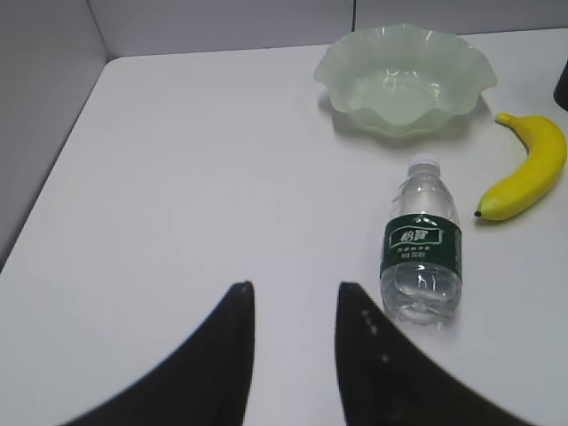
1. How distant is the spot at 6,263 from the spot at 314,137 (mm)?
approx. 359 mm
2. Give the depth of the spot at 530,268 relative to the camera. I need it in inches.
approx. 15.7 in
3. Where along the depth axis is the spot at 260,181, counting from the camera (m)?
approx. 0.496 m
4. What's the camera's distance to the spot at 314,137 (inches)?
approx. 21.4 in
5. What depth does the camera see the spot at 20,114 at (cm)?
approx. 47.9 cm
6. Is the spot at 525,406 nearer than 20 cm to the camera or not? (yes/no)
no
